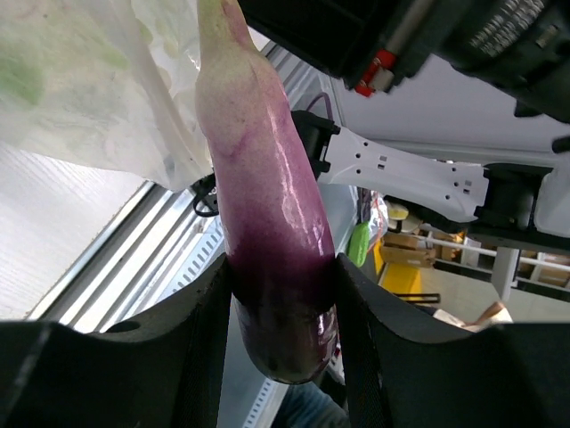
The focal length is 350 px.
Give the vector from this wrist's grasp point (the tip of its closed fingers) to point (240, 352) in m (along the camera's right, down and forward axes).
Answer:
(-0.071, 0.207, 0.399)

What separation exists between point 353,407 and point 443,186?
0.336 m

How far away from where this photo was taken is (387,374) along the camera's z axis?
6.9 cm

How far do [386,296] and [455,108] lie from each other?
0.645m

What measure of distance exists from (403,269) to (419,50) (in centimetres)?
388.7

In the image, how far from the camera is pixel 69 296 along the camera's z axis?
13.69 inches

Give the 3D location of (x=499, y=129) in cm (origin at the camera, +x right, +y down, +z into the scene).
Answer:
(38.7, -14.7, 62.8)

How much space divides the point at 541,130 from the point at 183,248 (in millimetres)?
617

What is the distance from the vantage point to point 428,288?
364.9 centimetres

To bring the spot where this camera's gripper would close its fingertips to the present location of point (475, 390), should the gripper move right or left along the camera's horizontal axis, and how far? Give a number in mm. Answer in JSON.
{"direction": "right", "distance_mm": 26}

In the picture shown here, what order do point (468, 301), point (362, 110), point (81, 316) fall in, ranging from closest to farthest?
point (81, 316) < point (362, 110) < point (468, 301)

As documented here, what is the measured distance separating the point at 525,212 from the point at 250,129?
37.9 cm

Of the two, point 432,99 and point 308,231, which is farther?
point 432,99

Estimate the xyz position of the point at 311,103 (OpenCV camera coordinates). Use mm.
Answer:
(46, -199, 648)

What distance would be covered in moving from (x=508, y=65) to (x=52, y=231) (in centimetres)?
36.8

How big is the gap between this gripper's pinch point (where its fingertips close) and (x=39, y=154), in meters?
0.271

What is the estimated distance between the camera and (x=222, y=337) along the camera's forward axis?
116mm

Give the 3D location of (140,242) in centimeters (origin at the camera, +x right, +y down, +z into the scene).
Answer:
(-17.0, 3.6, 40.4)

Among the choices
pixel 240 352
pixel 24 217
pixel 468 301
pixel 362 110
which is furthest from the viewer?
pixel 468 301

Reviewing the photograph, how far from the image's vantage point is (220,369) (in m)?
0.113

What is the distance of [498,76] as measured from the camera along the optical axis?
153 mm

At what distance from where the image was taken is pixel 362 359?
0.092 meters

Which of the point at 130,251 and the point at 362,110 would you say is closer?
the point at 130,251

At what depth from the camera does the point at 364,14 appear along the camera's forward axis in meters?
0.133

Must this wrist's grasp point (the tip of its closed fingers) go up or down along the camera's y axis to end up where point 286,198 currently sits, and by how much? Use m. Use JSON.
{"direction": "up", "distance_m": 0.022}

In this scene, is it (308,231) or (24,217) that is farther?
(24,217)

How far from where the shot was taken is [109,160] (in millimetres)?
348
